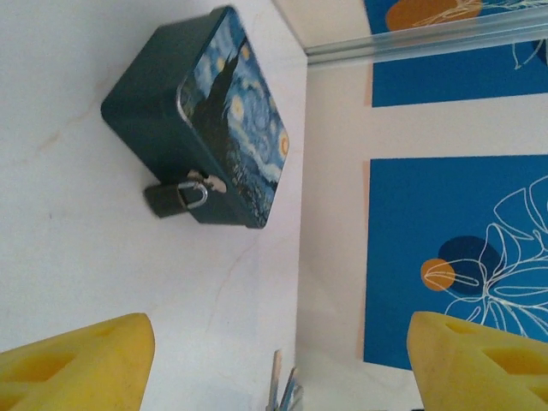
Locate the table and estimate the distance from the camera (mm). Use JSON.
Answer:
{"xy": [60, 258], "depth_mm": 226}

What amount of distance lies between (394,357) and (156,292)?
0.541 metres

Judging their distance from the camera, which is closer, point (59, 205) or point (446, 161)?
point (59, 205)

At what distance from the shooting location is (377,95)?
713mm

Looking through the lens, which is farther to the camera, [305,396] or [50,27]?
[305,396]

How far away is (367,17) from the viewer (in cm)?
63.2

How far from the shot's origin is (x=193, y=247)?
363 millimetres

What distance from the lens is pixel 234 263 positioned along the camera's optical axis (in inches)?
17.47

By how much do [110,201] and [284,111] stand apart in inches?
15.82

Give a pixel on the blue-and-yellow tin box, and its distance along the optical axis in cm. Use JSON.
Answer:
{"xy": [227, 103], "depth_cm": 27.8}

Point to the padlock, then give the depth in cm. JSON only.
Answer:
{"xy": [173, 199], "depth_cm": 29.3}

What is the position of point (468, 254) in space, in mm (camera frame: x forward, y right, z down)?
(626, 364, 93)

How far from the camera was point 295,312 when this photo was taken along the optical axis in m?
0.672

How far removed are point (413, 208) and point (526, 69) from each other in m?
0.320

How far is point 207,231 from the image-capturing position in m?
0.386

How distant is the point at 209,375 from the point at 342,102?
59.3cm

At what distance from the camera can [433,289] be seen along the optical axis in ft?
2.113

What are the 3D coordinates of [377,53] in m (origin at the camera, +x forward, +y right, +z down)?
(0.707, 0.217, -0.320)

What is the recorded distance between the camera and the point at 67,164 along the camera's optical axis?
22.9 cm

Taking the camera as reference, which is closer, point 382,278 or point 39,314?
point 39,314
